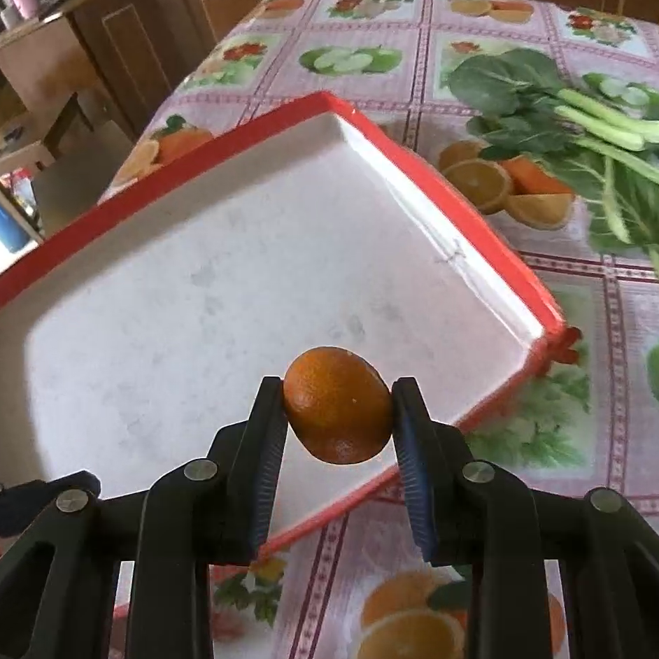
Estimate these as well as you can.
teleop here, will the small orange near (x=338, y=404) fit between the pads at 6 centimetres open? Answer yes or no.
Yes

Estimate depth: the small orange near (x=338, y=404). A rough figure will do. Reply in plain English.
About 10 centimetres.

